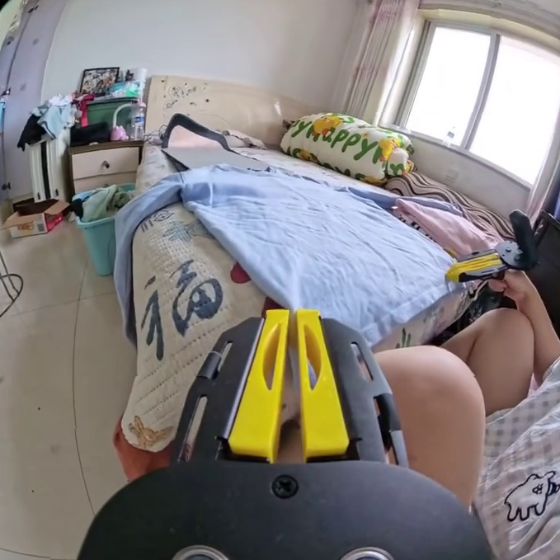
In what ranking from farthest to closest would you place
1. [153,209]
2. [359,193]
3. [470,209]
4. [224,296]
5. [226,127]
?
1. [226,127]
2. [470,209]
3. [359,193]
4. [153,209]
5. [224,296]

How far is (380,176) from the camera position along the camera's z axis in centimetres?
174.5

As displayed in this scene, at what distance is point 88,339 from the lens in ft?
2.319

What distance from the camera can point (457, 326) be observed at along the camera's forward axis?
75.1 centimetres

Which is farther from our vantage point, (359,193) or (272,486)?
(359,193)

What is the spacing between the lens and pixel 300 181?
0.827 m

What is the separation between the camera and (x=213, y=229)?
1.133 feet

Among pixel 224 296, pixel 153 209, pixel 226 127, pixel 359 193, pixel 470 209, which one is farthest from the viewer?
pixel 226 127

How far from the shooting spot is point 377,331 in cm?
26.6

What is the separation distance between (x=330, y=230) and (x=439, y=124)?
8.495ft

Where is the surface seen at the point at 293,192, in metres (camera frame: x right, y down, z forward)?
(0.036, -0.254, 0.650)

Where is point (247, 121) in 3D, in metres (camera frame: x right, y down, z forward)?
(-0.378, -1.769, 2.262)

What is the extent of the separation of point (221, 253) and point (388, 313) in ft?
0.769

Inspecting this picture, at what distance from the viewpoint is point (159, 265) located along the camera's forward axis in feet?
0.980

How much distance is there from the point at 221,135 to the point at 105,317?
68.26 inches

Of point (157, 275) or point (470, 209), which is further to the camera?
point (470, 209)

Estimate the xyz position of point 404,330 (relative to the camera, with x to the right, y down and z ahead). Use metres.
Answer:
(0.211, 0.082, 0.351)

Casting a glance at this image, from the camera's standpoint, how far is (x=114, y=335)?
753 mm

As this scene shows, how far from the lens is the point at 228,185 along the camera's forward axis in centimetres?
51.4

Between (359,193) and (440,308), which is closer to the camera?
(440,308)

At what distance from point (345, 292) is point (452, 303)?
1.554ft

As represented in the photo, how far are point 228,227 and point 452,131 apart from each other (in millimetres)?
2615

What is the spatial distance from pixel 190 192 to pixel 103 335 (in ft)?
2.285
